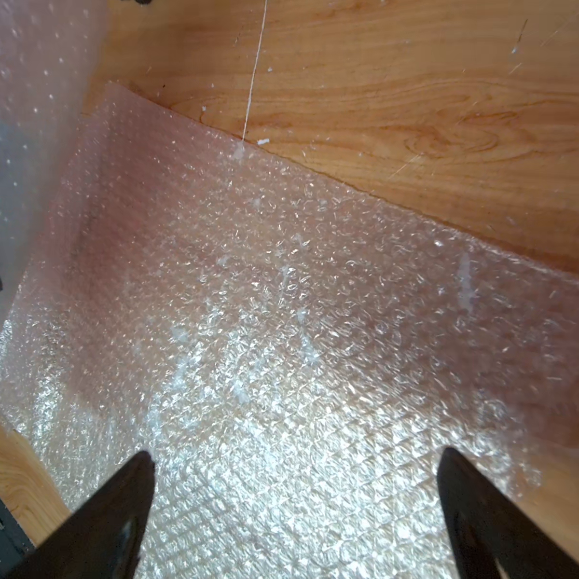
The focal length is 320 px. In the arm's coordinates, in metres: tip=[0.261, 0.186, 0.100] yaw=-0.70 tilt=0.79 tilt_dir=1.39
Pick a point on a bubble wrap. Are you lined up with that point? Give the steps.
Bubble wrap: pixel (251, 324)
Where the gripper would land if lowered vertically: (372, 417)
Error right in the image ≈ -0.078 m
Error up in the image ≈ 0.047 m
Image right, in the arm's axes = (cos(yaw), sin(yaw)) = (cos(-0.70), sin(-0.70)) = (0.765, -0.644)
Image up, in the arm's axes = (-sin(yaw), cos(yaw)) = (0.644, 0.765)
Move = error right × image right + error up × image up = -0.078 × (0.765, -0.644) + 0.047 × (0.644, 0.765) = (-0.029, 0.086) m
Target = tip + move = (0.261, 0.186) + (-0.029, 0.086) = (0.232, 0.272) m
Length of the move = √((-0.029)² + 0.086²) = 0.091 m
Lined up (within 0.02 m)? 0.091 ≥ 0.02, so no
